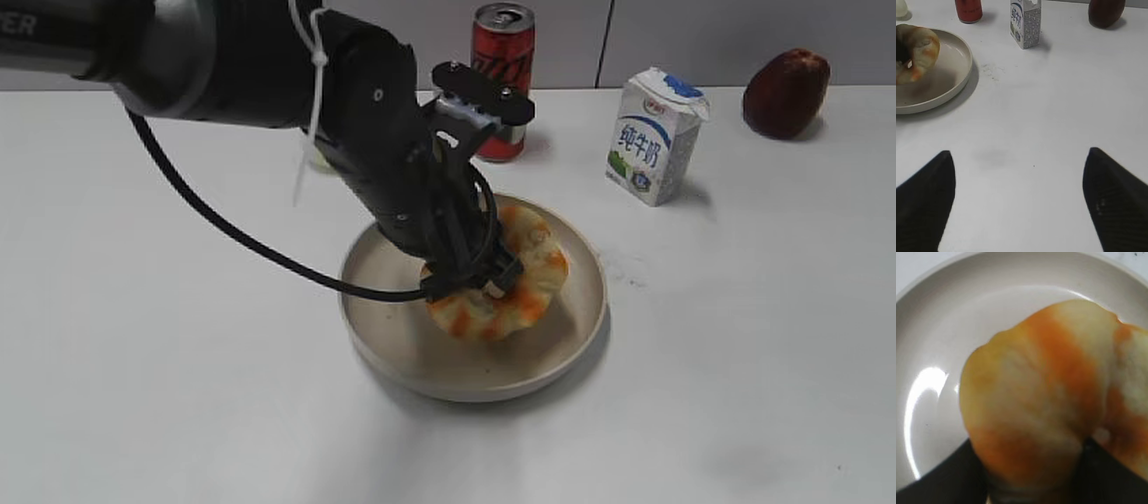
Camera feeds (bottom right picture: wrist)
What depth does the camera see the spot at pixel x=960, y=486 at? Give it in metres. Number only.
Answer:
0.070
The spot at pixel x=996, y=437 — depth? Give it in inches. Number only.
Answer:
3.5
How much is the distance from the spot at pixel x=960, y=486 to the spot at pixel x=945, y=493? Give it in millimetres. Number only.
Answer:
5
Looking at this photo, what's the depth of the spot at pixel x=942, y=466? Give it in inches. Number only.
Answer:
3.2
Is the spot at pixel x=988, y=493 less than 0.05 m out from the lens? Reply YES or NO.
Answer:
NO
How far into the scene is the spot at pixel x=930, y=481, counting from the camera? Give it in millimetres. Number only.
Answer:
72
